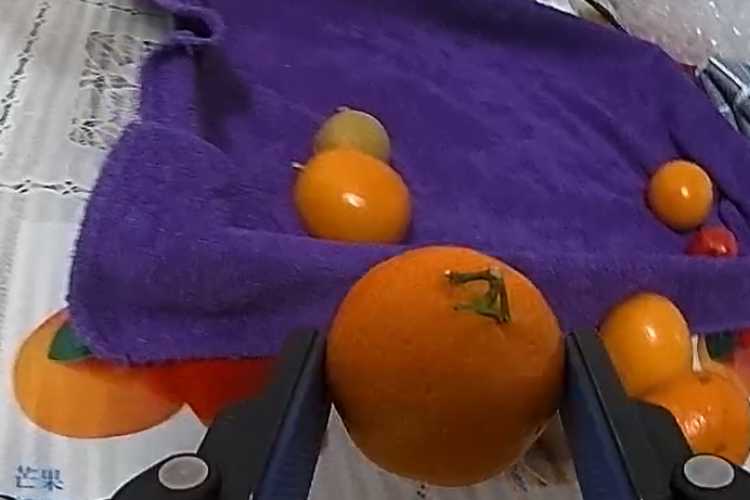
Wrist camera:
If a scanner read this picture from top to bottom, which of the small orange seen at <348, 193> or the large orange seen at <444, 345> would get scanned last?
the large orange

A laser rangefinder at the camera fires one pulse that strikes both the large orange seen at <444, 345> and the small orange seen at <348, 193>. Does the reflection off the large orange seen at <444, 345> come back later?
no

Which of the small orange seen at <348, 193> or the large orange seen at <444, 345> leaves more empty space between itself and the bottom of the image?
the small orange

